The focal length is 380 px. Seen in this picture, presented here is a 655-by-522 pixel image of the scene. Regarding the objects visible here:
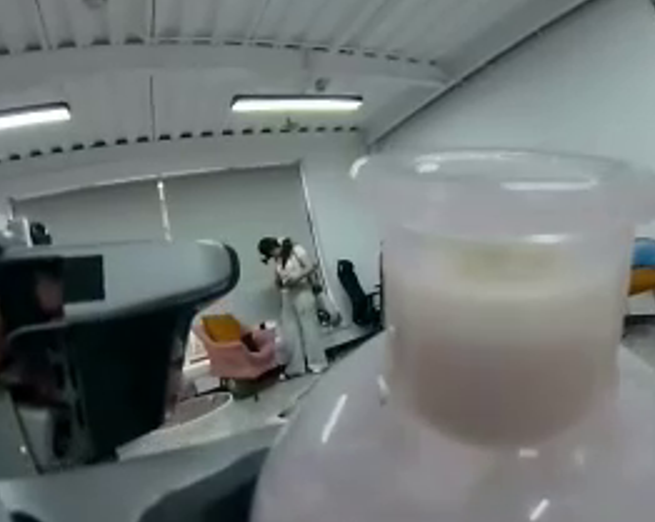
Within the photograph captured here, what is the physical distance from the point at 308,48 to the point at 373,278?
3132 millimetres

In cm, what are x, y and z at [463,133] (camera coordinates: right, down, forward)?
(138.0, -139.5, 376.4)

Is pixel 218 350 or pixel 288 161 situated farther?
pixel 288 161

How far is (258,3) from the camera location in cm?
243.8

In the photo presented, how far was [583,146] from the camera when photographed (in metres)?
2.493

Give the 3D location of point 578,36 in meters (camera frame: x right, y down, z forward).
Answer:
(1.880, -1.915, 2.319)

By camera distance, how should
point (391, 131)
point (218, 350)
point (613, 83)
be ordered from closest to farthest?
point (613, 83), point (218, 350), point (391, 131)

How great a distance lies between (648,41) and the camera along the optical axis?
1.796 meters

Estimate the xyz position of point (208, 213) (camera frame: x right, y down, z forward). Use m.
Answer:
(-1.478, -0.568, 4.977)

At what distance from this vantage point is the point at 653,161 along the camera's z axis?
1964 mm

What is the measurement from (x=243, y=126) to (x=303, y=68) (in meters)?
1.786

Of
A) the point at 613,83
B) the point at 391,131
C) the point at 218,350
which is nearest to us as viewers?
the point at 613,83

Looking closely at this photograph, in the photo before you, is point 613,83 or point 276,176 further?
point 276,176

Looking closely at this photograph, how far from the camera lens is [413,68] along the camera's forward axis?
11.270 feet

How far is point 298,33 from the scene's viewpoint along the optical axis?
284.1cm

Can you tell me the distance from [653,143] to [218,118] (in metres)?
4.334

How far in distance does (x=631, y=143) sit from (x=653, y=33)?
2.891ft

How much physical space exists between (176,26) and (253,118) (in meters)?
1.995

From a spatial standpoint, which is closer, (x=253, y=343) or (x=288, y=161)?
(x=253, y=343)

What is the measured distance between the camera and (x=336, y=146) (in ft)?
17.518

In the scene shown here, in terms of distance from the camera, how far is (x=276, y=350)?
445.9cm

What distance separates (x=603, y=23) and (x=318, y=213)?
402.3 cm

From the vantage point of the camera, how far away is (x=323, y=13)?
2.617m
